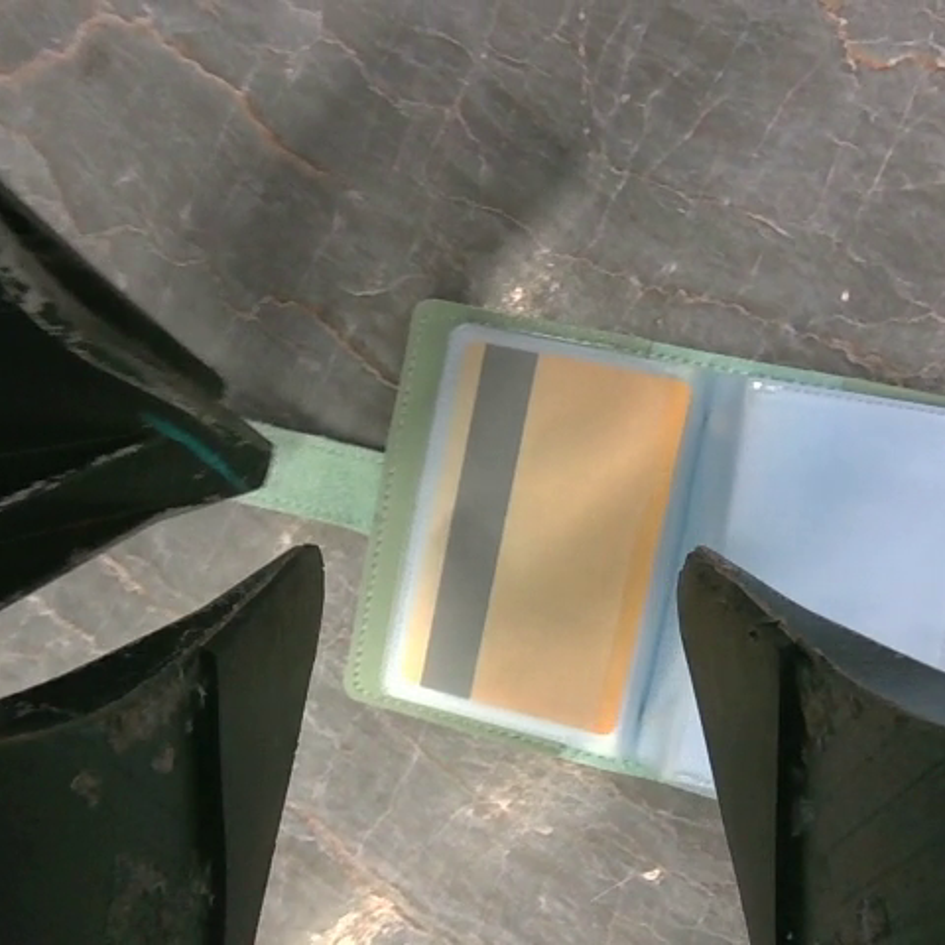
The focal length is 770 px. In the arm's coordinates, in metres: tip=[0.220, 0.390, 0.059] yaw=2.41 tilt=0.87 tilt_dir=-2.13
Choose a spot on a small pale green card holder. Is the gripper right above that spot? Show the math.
Small pale green card holder: at (867, 522)
Going straight down, the gripper lands at: (528, 544)
Gap right in the image ≈ 0.075 m
Gap up in the image ≈ 0.006 m
Image right, in the arm's axes = (cos(yaw), sin(yaw)) = (cos(2.41), sin(2.41)) = (-0.744, 0.668)
Image up, in the arm's axes = (-sin(yaw), cos(yaw)) = (-0.668, -0.744)
Move = gap right × image right + gap up × image up = 0.075 × (-0.744, 0.668) + 0.006 × (-0.668, -0.744) = (-0.060, 0.046) m
Goal = tip + move = (0.220, 0.390) + (-0.060, 0.046) = (0.160, 0.436) m
Distance to move = √((-0.060)² + 0.046²) = 0.076 m
Lined up (within 0.02 m)? 0.076 ≥ 0.02, so no
